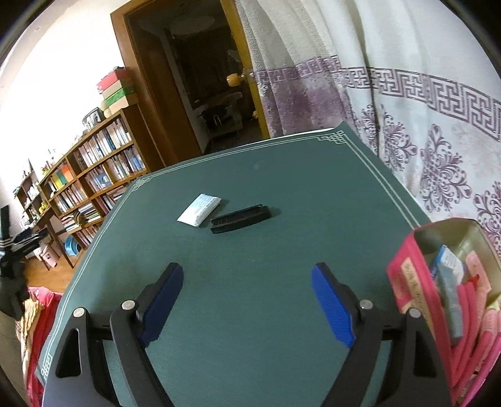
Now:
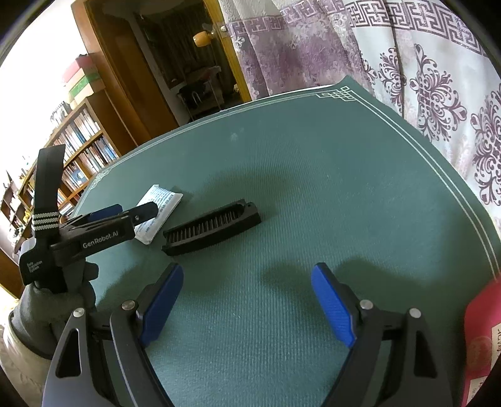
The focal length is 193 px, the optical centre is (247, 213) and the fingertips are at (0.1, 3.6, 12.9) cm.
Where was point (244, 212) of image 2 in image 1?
[261, 210]
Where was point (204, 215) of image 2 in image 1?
[238, 210]
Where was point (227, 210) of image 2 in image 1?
[250, 209]
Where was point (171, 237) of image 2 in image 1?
[215, 222]
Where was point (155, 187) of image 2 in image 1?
[202, 194]
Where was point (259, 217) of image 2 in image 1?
[270, 214]
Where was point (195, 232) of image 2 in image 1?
[230, 219]
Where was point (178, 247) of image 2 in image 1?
[219, 227]
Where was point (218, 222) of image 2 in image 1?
[244, 215]
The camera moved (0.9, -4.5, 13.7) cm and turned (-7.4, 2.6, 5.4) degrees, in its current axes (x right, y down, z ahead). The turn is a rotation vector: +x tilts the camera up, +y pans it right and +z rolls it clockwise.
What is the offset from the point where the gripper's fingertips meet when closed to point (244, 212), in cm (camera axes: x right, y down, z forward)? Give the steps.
Same point in image 1: (261, 210)
Lens distortion: small
With the camera's turn undone = (261, 210) rotated by (7.4, -2.6, -5.4) degrees = (251, 184)
Disparity in y = 184 − 212 = -28 px
Pixels from centre = 184 − 213 = -29 px
Depth = (focal length × move down − pixels from centre × move ahead) / disparity = (193 × (-4.5) − (-29) × 13.7) / (-28) = (-868.5 − (-397.3)) / (-28) = -471.2 / (-28) = 16.8 cm
Right of the camera = (x − centre x) × depth / focal length = (244 − 247) × 16.8 / 193 = -0.3 cm
Down from the camera = (y − centre y) × depth / focal length = (212 − 213) × 16.8 / 193 = -0.1 cm
From the fingertips = (right, down, depth) − fingertips = (-0.3, -0.1, 16.8) − (0.1, 3.6, 12.9) = (-0.4, -3.7, 3.9) cm
Would closing now pinch that exact spot? no
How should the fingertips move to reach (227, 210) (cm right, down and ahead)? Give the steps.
Same point in image 1: (250, 209)
Lens distortion: small
With the camera's turn undone = (250, 209) rotated by (7.4, -2.6, -5.4) degrees = (240, 184)
Disparity in y = 184 − 210 = -26 px
Pixels from centre = 184 − 213 = -29 px
Depth = (focal length × move down − pixels from centre × move ahead) / disparity = (193 × (-4.5) − (-29) × 13.7) / (-26) = (-868.5 − (-397.3)) / (-26) = -471.2 / (-26) = 18.1 cm
Right of the camera = (x − centre x) × depth / focal length = (227 − 247) × 18.1 / 193 = -1.9 cm
Down from the camera = (y − centre y) × depth / focal length = (210 − 213) × 18.1 / 193 = -0.3 cm
From the fingertips = (right, down, depth) − fingertips = (-1.9, -0.3, 18.1) − (0.1, 3.6, 12.9) = (-2.0, -3.9, 5.2) cm
Would closing now pinch that exact spot? no
